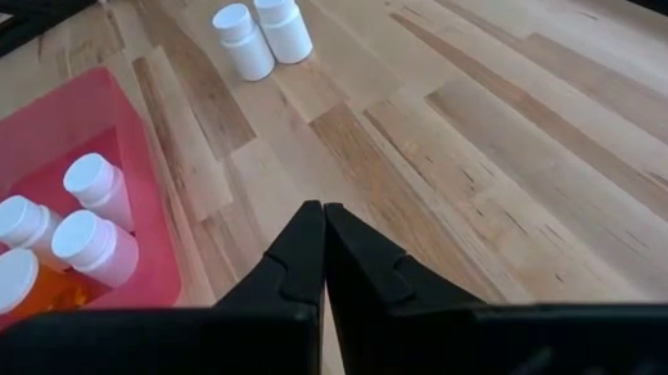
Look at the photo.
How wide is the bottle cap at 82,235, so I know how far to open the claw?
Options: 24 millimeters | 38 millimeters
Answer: 38 millimeters
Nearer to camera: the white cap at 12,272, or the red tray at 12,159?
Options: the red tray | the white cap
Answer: the white cap
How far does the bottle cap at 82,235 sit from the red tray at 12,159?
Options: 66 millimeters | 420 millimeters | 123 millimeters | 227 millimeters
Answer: 227 millimeters
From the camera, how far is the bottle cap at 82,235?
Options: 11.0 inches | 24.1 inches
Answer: 11.0 inches
